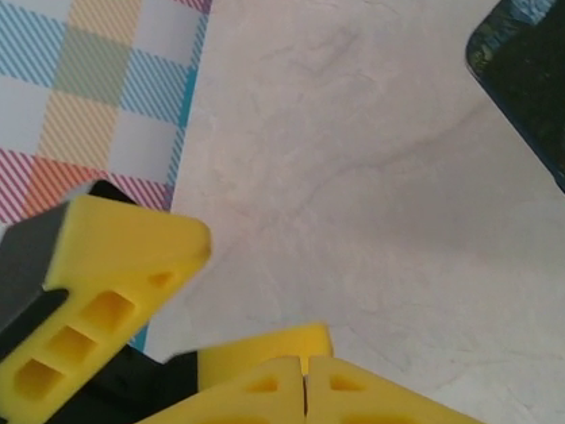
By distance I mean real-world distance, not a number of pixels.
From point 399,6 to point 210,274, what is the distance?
329 mm

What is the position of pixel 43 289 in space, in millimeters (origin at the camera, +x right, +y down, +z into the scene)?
(-53, 17, 121)

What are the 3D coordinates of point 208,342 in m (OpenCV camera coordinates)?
(-0.074, 0.131, 0.546)

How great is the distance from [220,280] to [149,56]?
14.30 inches

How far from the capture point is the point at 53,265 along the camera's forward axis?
125mm

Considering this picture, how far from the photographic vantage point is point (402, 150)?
36.8cm

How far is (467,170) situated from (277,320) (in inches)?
8.38

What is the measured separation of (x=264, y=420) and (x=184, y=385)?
5.46 inches

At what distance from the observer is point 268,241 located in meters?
0.487

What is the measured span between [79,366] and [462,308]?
233 millimetres

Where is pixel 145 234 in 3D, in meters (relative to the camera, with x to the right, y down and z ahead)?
(-0.034, 0.005, 0.134)

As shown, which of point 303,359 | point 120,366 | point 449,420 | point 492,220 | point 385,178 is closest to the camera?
point 449,420

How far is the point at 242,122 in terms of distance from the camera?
1.865 ft

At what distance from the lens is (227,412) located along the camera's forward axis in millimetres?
73

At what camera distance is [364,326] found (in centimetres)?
37.0

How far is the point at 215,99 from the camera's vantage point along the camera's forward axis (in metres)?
0.640

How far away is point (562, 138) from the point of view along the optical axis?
0.638 ft

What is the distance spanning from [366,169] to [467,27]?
12.0cm

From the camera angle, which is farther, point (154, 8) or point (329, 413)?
point (154, 8)

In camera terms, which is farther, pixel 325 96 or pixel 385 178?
pixel 325 96

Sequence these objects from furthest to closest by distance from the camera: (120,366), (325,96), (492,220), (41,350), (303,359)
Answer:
(325,96), (492,220), (120,366), (303,359), (41,350)

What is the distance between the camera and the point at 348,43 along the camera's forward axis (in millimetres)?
440

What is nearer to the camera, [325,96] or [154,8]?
[325,96]
